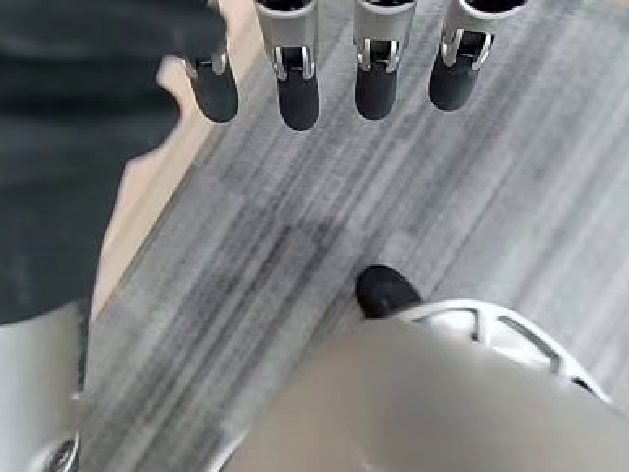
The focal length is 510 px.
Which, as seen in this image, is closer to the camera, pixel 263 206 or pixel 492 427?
pixel 492 427

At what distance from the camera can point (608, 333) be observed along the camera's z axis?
60.1cm

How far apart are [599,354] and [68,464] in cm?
62.5

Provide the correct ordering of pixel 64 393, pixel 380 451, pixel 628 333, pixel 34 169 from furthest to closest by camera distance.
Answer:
pixel 628 333, pixel 380 451, pixel 64 393, pixel 34 169

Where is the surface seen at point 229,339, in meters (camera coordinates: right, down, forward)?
(-0.105, 0.128, 0.629)

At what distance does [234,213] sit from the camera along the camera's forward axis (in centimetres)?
63.8

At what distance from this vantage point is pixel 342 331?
2.032 feet

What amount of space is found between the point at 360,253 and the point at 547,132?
256 millimetres

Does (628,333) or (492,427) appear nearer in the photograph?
(492,427)

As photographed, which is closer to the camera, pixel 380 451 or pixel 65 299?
pixel 65 299

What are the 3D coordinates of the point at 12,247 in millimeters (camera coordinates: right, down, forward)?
(-39, 1, 64)

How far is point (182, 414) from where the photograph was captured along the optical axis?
62.8 centimetres

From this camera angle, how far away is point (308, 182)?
2.078 ft

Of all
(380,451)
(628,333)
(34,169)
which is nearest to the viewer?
(34,169)

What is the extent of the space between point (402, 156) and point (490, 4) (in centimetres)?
52.5

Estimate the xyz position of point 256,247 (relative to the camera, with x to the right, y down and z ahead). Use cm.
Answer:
(-7.2, 1.4, 63.3)

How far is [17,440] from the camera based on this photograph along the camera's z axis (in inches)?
3.06

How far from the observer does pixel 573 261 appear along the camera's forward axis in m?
0.606

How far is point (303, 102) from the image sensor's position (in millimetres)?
169

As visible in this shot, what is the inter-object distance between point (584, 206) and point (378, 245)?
23.4cm

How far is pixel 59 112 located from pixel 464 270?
594 mm

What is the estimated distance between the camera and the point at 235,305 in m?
0.631

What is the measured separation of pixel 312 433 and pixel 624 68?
0.624 metres
